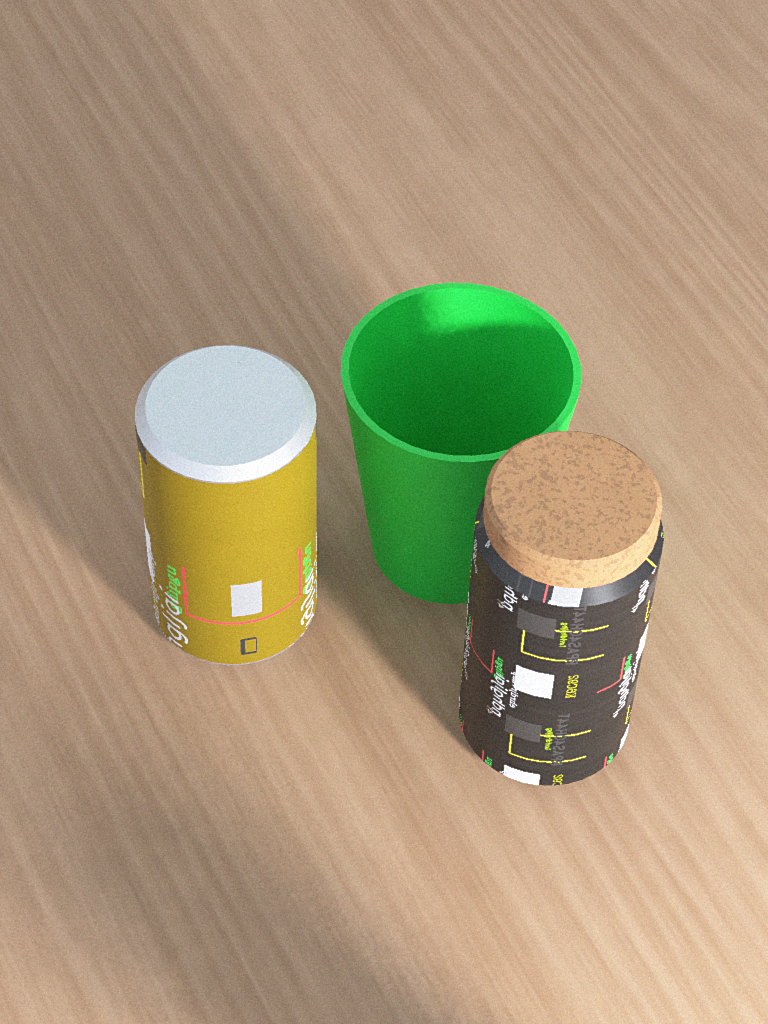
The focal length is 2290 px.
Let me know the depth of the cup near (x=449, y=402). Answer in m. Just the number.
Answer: 0.932
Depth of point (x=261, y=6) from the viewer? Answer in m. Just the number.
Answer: 1.159
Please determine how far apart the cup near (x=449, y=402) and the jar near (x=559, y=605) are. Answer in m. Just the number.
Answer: 0.174
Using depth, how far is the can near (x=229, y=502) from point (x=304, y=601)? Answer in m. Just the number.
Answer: 0.087
